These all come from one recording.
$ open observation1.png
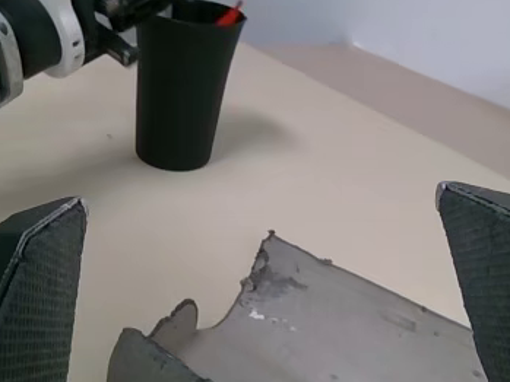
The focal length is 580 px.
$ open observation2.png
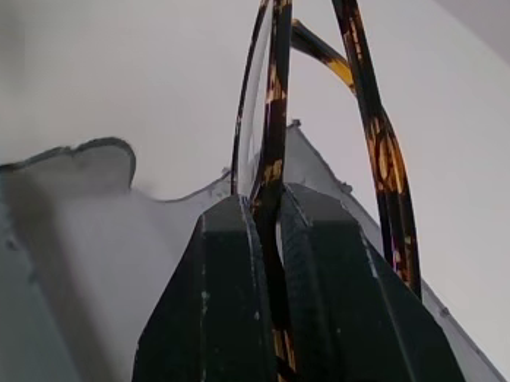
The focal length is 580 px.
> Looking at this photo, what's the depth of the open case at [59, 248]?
169 millimeters
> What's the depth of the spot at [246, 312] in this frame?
63 millimeters
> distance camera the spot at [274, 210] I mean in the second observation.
87 millimeters
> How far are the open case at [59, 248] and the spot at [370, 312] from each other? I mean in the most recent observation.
127 millimeters
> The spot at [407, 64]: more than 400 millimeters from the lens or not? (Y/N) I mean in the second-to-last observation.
Y
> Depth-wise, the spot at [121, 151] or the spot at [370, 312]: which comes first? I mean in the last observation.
The spot at [370, 312]
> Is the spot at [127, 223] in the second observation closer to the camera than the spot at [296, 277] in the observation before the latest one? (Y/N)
Y
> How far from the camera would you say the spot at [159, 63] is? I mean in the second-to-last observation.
390 millimeters
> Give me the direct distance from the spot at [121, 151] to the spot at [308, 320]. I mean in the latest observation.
148 millimeters
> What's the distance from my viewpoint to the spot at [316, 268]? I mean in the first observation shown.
302 millimeters
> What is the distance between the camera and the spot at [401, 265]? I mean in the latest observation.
99 millimeters
